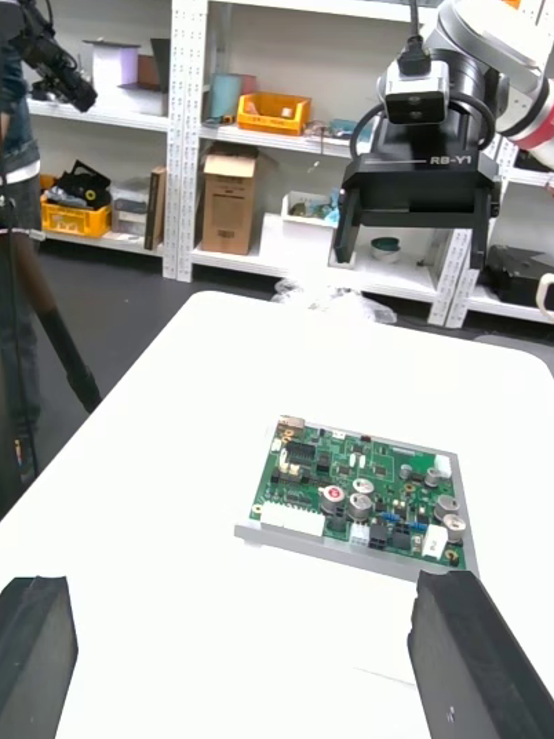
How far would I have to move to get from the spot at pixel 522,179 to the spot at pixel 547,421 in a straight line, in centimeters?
Around 178.2 cm.
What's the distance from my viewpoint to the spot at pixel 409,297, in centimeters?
That's 264.5 cm.
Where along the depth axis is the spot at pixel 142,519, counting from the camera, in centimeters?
It's 62.6 cm away.
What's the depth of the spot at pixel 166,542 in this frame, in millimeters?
That's 602 mm.
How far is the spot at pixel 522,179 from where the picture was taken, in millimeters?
Roughly 2320 mm from the viewpoint.
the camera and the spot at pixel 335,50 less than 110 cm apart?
nope
